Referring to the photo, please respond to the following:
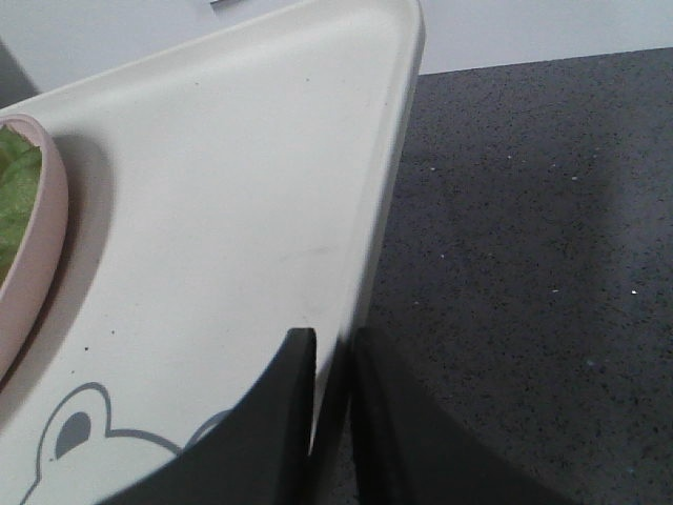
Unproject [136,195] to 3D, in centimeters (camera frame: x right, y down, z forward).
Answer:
(-8.4, -1.6, 21.7)

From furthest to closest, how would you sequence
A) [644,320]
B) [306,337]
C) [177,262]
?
[644,320]
[177,262]
[306,337]

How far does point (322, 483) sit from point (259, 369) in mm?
24

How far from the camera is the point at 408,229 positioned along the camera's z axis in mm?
345

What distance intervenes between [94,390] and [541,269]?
0.755 ft

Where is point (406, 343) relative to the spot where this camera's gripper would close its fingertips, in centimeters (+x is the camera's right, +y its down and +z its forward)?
(3.8, 3.2, 17.5)

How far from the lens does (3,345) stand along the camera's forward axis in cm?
18.9

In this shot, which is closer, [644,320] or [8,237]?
[8,237]

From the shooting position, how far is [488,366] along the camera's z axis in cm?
27.3

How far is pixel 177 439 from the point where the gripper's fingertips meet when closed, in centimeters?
6.5

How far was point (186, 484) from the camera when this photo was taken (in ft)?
0.198

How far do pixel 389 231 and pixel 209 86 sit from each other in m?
0.162

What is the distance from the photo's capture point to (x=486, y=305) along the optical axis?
29.3cm

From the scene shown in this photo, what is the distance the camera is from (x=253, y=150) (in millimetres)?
199

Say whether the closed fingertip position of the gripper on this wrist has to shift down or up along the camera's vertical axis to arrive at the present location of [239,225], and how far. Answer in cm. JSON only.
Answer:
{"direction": "up", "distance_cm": 3.3}

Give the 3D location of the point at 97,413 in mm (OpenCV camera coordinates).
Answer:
(-80, 60, 175)

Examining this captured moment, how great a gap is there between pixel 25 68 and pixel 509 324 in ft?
2.676

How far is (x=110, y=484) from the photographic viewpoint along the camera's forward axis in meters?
0.158

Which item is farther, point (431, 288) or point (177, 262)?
point (431, 288)

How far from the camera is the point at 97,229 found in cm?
21.8

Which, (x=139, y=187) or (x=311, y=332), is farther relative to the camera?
(x=139, y=187)

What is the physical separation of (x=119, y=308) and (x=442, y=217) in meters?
0.213

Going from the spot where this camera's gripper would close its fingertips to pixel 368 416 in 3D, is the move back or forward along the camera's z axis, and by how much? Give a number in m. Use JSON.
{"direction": "back", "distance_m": 0.027}

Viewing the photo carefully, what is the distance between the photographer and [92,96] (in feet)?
0.872

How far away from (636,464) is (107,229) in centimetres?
24.3

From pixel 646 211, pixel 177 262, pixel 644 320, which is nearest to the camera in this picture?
pixel 177 262

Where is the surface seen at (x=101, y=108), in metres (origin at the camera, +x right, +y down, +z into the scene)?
(-0.118, -0.062, 0.262)
